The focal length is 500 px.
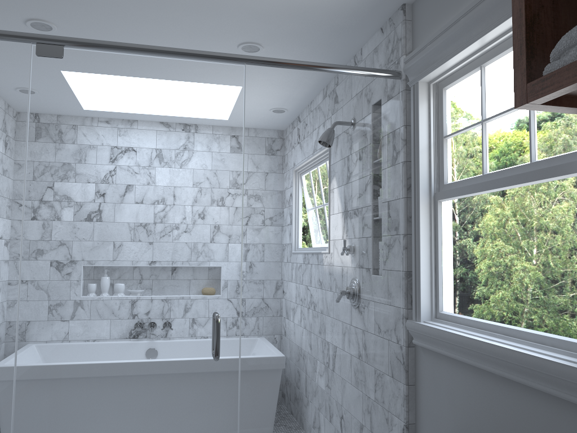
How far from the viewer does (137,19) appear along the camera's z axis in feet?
8.06

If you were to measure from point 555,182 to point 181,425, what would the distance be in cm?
1113

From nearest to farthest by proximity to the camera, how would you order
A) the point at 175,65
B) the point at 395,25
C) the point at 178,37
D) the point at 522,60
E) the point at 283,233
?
the point at 522,60
the point at 395,25
the point at 178,37
the point at 175,65
the point at 283,233

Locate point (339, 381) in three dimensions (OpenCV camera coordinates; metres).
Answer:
(0.50, 1.62, 4.89)

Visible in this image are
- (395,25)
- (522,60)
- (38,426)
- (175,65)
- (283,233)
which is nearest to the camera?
(522,60)

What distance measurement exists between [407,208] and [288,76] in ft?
16.1

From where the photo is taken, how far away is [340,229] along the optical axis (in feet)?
18.9

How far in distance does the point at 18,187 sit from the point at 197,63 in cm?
270

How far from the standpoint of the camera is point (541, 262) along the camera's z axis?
1206cm

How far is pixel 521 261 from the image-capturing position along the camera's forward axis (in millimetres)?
12294

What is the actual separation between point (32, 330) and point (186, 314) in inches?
64.9

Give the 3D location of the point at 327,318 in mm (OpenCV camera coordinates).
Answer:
(413, 1089, 5352)

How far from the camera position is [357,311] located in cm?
508

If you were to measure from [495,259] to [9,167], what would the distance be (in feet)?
35.9

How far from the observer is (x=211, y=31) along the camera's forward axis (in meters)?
2.59

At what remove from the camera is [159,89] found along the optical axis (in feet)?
23.1

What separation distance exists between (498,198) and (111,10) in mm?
12302

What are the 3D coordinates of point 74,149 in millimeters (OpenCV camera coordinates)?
(-2803, -883, 6551)

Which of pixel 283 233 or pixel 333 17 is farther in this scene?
pixel 283 233

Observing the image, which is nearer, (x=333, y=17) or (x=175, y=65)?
(x=333, y=17)

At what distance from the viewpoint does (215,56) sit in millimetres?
2073

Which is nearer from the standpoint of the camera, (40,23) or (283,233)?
(40,23)

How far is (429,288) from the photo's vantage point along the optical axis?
208 centimetres
